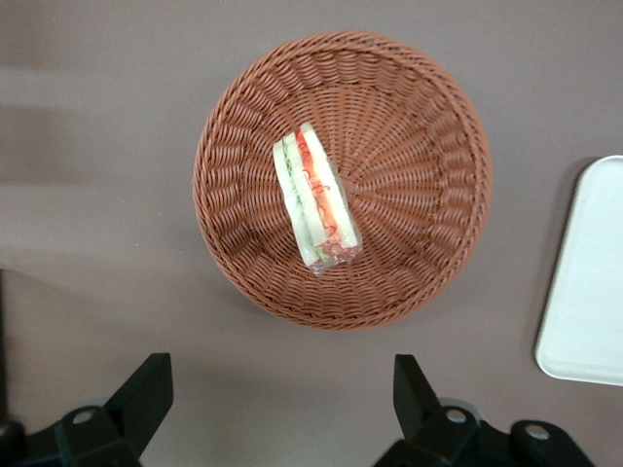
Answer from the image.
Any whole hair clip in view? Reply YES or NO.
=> NO.
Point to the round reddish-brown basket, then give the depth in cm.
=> x=428, y=195, 41 cm
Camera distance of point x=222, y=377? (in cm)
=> 48 cm.
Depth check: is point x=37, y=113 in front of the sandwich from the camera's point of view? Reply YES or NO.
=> NO.
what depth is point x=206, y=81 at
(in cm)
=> 41 cm.
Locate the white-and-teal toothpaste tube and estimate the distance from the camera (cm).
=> I don't see the white-and-teal toothpaste tube anywhere in the frame.
